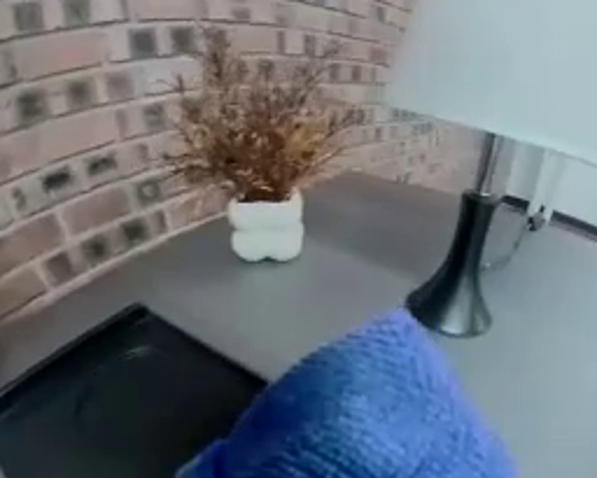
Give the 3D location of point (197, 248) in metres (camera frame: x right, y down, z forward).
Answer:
(-0.151, 0.010, 0.532)

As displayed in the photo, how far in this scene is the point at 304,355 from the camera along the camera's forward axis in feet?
1.021

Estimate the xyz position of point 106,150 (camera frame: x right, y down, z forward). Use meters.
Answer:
(-0.303, -0.156, 0.563)

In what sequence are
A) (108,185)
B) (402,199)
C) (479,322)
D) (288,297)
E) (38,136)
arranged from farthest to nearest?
(402,199) → (108,185) → (38,136) → (288,297) → (479,322)

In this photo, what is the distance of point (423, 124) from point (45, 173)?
1310 millimetres

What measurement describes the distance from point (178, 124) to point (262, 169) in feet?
1.037

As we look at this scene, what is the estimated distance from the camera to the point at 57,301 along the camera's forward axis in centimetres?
41.9

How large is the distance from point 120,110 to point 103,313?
1.133 feet

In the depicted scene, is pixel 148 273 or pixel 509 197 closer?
pixel 148 273

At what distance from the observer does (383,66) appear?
1101 millimetres

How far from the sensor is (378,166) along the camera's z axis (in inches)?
48.90

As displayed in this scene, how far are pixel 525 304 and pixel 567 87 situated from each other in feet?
0.966

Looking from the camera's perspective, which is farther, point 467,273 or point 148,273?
point 148,273

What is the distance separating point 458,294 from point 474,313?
27 millimetres

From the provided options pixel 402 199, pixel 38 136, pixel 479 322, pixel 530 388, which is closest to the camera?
pixel 530 388

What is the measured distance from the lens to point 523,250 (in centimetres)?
53.8

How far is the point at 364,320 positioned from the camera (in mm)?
360

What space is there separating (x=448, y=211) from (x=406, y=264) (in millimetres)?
273

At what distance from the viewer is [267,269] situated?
466 mm

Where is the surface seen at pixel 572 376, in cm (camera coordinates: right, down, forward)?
(27.7, 11.7, 27.5)

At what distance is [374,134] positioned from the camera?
1.164 m

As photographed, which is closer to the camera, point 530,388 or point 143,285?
point 530,388

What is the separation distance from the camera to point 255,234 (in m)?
0.462
